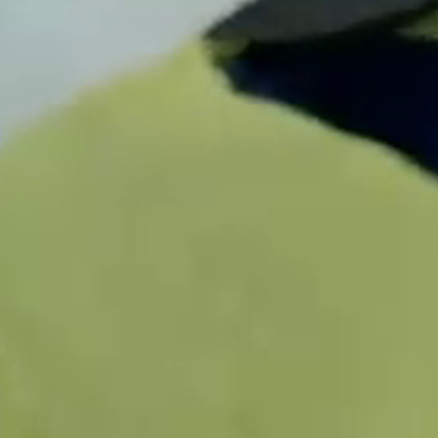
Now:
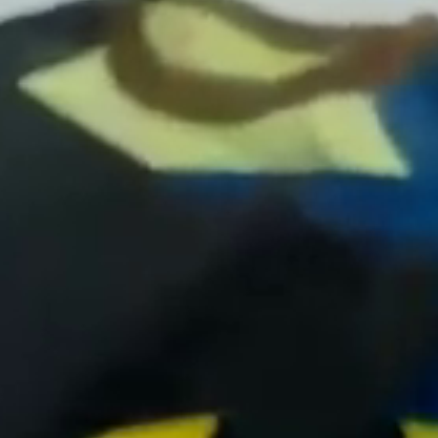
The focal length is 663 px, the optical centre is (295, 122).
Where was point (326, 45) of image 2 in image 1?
out of view
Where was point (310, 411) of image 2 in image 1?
out of view
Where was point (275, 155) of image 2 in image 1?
out of view
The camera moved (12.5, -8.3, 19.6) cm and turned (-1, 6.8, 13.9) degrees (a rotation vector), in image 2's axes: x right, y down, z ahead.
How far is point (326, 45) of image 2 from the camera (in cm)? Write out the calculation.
Same point in image 1: out of view, so can't triangulate
Estimated depth ≈ 22.4 cm
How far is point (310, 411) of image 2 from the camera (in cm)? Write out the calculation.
Same point in image 1: out of view, so can't triangulate
Estimated depth ≈ 11.9 cm
